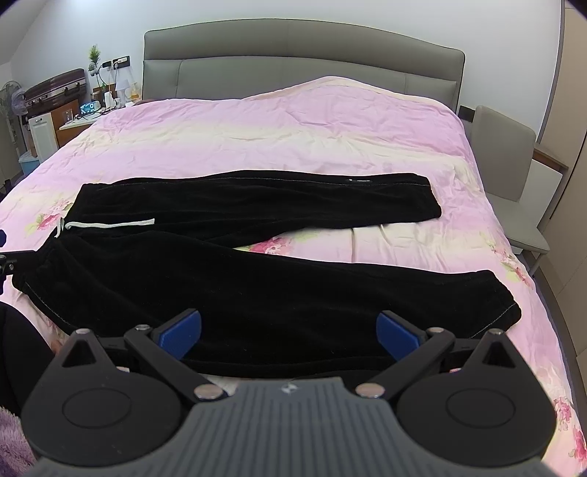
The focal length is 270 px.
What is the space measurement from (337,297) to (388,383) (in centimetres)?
33.8

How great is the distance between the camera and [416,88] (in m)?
1.084

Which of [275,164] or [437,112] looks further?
[437,112]

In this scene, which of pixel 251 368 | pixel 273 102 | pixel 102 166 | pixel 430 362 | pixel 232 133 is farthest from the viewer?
pixel 273 102

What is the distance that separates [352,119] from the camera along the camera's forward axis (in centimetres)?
94.0

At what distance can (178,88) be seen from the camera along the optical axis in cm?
129.2

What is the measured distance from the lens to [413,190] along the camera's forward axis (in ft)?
2.033

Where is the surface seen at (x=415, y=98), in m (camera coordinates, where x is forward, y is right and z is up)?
(0.990, 0.554, 0.652)

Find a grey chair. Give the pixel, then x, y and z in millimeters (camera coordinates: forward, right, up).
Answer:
(514, 176), at (950, 1072, 334)

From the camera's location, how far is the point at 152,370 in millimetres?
66

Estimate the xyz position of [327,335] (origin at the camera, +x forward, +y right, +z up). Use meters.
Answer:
(0.347, 0.049, -0.118)

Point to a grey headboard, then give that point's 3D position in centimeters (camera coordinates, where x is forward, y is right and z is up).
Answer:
(301,62), at (116.2, 5.8, 93.0)

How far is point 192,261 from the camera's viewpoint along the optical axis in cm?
41.2

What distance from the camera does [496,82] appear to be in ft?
3.298

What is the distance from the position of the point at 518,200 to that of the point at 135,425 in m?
1.551

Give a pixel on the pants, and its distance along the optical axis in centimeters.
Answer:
(275, 290), 39.8 centimeters

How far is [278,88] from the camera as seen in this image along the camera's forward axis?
3.991ft

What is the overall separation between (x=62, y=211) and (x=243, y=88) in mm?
1084

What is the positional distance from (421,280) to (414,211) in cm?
21.6

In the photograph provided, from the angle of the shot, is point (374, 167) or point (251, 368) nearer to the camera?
point (251, 368)
